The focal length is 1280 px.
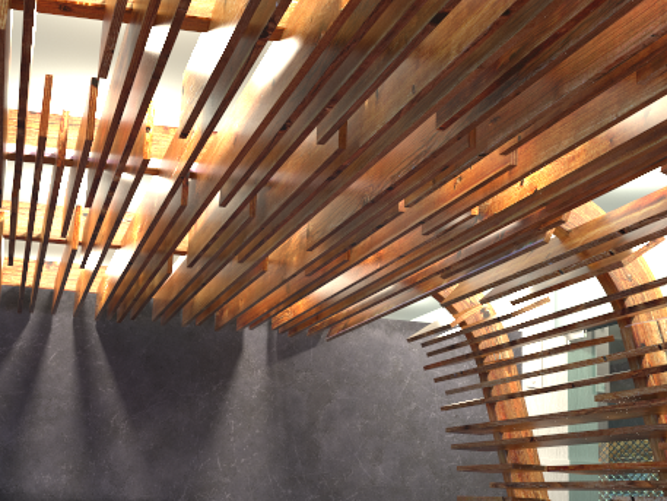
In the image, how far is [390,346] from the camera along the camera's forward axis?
8.52 m

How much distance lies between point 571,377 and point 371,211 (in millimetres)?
4222

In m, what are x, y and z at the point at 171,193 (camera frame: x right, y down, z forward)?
(-0.58, -0.20, 4.55)

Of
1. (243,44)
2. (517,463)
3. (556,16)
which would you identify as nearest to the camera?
(556,16)

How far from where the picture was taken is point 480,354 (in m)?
6.44

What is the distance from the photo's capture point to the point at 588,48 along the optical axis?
3.19 m

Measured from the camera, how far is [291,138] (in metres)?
3.89

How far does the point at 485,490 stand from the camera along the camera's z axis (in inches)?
335

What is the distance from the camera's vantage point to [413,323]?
28.2ft

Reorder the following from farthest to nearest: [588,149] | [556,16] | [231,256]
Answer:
[231,256] → [588,149] → [556,16]

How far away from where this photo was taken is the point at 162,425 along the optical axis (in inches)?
317

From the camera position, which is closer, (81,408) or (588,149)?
(588,149)

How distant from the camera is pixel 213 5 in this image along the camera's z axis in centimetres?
337

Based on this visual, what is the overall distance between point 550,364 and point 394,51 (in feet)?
19.2

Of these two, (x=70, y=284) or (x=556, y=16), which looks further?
(x=70, y=284)

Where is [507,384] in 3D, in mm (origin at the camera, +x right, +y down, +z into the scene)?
(907, 699, 6914)

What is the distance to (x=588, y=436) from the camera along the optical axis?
5.49 m

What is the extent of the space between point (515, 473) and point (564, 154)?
3.31m

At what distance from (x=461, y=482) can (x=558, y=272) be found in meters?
3.50

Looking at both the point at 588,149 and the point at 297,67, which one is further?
the point at 588,149

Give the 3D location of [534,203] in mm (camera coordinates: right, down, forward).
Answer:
(698, -167, 4529)

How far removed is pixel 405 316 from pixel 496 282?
583cm

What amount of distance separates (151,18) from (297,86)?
0.54 metres
